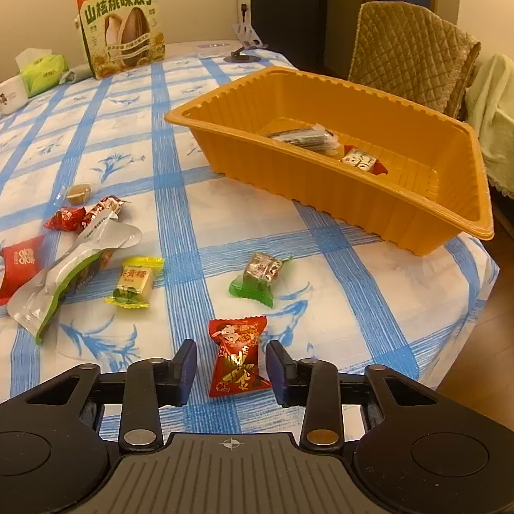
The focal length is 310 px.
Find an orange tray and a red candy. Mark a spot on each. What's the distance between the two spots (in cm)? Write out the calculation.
Orange tray: at (420, 214), depth ≈ 18.3 cm
Red candy: at (237, 337), depth ≈ 16.2 cm
Offset across the image ≈ 14.6 cm
Depth offset = 18.3 - 16.2 = 2.1 cm
Distance = sqrt(offset across the image^2 + depth offset^2) = sqrt(14.6^2 + 2.1^2) = 14.8 cm
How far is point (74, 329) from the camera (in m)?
0.194
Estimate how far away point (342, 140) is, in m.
0.334
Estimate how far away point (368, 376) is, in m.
0.081
